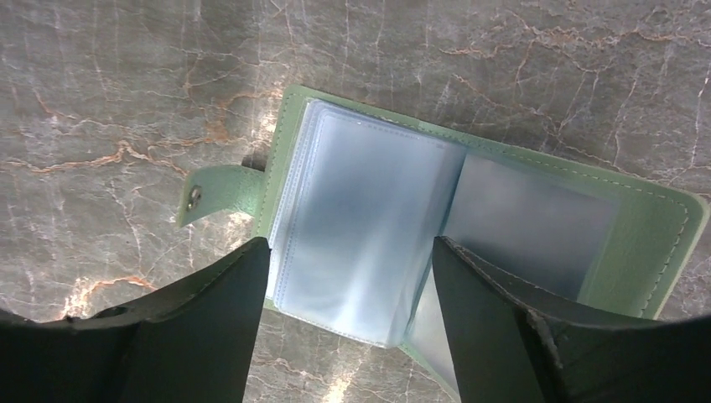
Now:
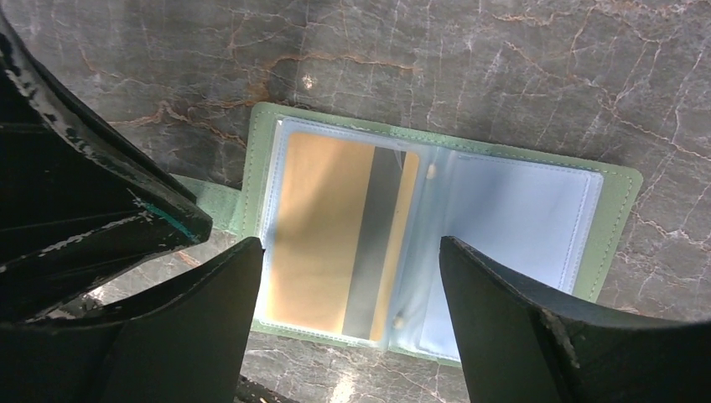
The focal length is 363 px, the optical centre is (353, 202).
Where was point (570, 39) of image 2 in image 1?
[514, 70]
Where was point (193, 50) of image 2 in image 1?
[149, 91]
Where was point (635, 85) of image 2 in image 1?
[577, 112]
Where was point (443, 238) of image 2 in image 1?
moved
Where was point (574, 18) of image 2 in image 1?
[517, 50]
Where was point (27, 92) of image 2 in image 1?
moved
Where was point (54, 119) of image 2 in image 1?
moved
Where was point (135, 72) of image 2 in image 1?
[92, 113]
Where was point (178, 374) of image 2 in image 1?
on the gripper
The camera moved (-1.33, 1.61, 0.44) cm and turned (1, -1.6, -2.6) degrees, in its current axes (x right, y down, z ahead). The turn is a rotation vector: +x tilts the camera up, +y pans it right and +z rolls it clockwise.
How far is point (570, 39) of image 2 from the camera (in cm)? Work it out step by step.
Same point in image 1: (514, 70)
Lens distortion: small
Without the rotation = (514, 70) rotated by (-1, 1.6, 2.6) degrees = (531, 83)
Parallax in y = 83 - 39 = 44 px
Pixels from centre = 83 - 202 = -119 px
Depth = (focal length × move down - pixels from centre × move ahead) / parallax = (363 × 1.61 - (-119) × 0.44) / 44 = (584.43 - (-52.36)) / 44 = 636.79 / 44 = 14.5 cm
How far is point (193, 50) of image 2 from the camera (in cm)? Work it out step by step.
Same point in image 1: (149, 91)
Lens distortion: small
Without the rotation = (149, 91) rotated by (-1, 1.6, 2.6) degrees = (168, 91)
Parallax in y = 91 - 50 = 41 px
Pixels from centre = 91 - 202 = -111 px
Depth = (focal length × move down - pixels from centre × move ahead) / parallax = (363 × 1.61 - (-111) × 0.44) / 41 = (584.43 - (-48.84)) / 41 = 633.27 / 41 = 15.4 cm
